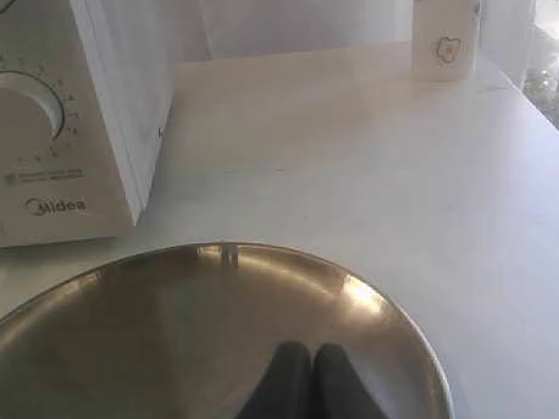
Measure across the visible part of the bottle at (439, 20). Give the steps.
Real span: about 6.1 cm
Edges: (413, 20), (479, 22)
Span in the image = sqrt((479 - 413)^2 + (22 - 20)^2) = 66 px
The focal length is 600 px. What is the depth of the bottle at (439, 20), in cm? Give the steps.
Depth = focal length * real span / span in the image = 600 * 6.1 / 66 = 55.5 cm
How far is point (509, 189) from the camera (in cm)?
43.0
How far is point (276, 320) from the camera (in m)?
0.334
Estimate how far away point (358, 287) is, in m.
0.337
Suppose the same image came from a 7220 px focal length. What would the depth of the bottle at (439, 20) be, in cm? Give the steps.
Depth = focal length * real span / span in the image = 7220 * 6.1 / 66 = 667.3 cm
